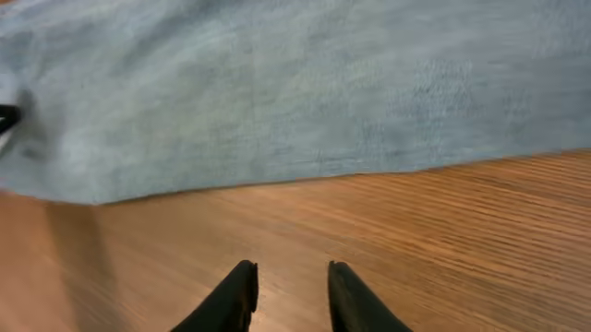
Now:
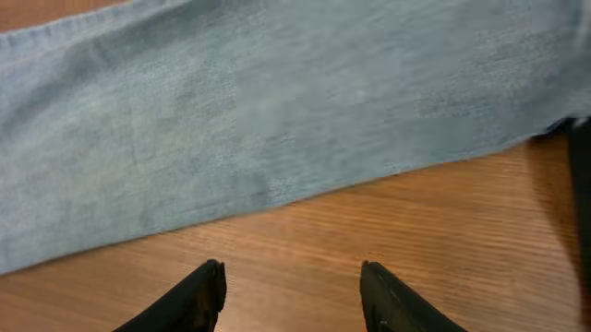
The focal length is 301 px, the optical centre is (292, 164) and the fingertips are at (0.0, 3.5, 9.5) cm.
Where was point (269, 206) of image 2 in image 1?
[405, 169]
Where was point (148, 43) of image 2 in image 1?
out of view
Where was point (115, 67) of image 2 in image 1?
[242, 3]
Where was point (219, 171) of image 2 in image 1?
[351, 122]
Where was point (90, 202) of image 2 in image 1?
[200, 141]
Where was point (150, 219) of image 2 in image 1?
[263, 167]
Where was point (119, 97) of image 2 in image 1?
[241, 34]
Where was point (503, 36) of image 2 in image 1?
out of view
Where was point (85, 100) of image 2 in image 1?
[204, 37]
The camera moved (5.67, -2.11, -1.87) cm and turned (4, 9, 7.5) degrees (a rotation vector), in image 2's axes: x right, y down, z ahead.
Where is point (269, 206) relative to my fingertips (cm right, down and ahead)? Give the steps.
Same point in image 1: (405, 169)
Lens distortion: small
Without the rotation = (405, 169) rotated by (-4, -9, -7.5) degrees = (355, 178)
Shift in x = 355 − 269 = 86 px
Pixels from centre = 355 − 292 = 63 px
Depth = (focal length × move right − pixels from centre × move ahead) ÷ shift = (301 × 5.67 − 63 × (-1.87)) ÷ 86 = (1706.67 − (-117.81)) ÷ 86 = 1824.48 ÷ 86 = 21.2 cm
Right of the camera = (x − centre x) × depth ÷ focal length = (269 − 292) × 21.2 ÷ 301 = -1.6 cm
Down from the camera = (y − centre y) × depth ÷ focal length = (206 − 164) × 21.2 ÷ 301 = 3.0 cm
From the fingertips = (right, down, depth) − fingertips = (-1.6, 3.0, 21.2) − (0.0, 3.5, 9.5) = (-1.6, -0.5, 11.7) cm
Between the fingers? no
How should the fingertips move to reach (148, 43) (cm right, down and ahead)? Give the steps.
Same point in image 1: out of view, so can't triangulate
Estimated depth ≈ 24.0 cm
Right of the camera ≈ -11.7 cm
Down from the camera ≈ -9.8 cm
From the fingertips = (right, down, depth) − fingertips = (-11.7, -9.8, 24.0) − (0.0, 3.5, 9.5) = (-11.7, -13.3, 14.5) cm
Between the fingers? no
